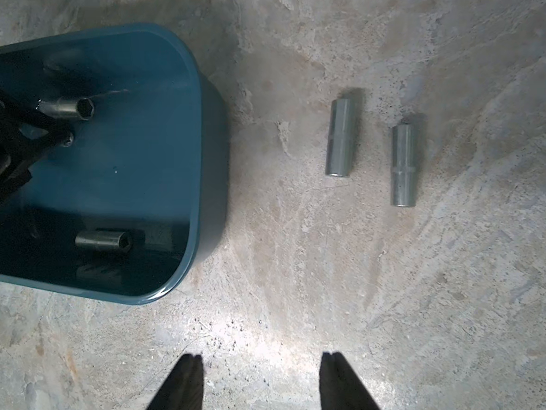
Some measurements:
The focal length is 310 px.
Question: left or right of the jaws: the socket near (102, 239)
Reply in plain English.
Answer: In this image, the socket near (102, 239) sits on the gripper's left.

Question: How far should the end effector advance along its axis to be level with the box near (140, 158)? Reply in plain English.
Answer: Along the tool axis, the box near (140, 158) sits beyond the tool tip by 18.3 cm.

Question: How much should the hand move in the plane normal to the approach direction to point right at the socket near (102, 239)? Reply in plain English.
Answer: The alignment correction needed for the socket near (102, 239) in the tool frame is 12.7 cm to the left and 6.0 cm down.

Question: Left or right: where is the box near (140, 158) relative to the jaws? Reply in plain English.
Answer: To center on the box near (140, 158), the arm must translate left.

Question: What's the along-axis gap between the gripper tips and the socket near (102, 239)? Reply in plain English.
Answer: Along where the gripper points, the separation between its tips and the socket near (102, 239) is 15.0 cm.

